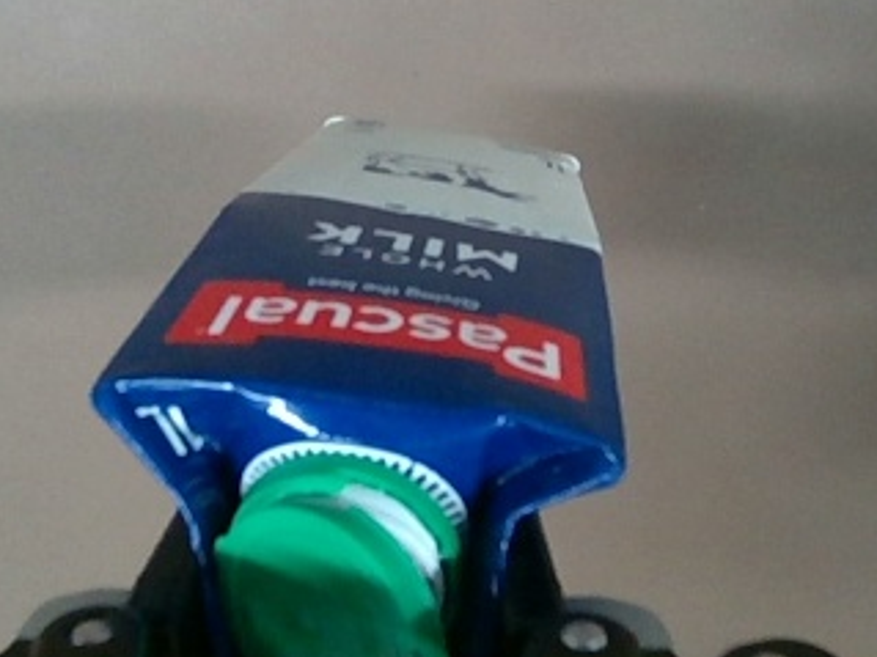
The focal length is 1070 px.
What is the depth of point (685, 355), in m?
0.551
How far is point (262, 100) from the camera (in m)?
0.522
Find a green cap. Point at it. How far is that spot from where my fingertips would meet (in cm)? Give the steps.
Where the fingertips would meet: at (359, 585), depth ≈ 16.4 cm
Green cap: at (336, 553), depth ≈ 11.6 cm
Ahead = object depth - fingertip depth = 11.6 - 16.4 = -4.8 cm
Right of the fingertips ≈ 0.0 cm
Down from the fingertips ≈ -2.2 cm
Total distance = sqrt(ahead^2 + right^2 + down^2) = sqrt((-4.8)^2 + 0.0^2 + (-2.2)^2) = 5.3 cm
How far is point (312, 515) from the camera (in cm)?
11.6
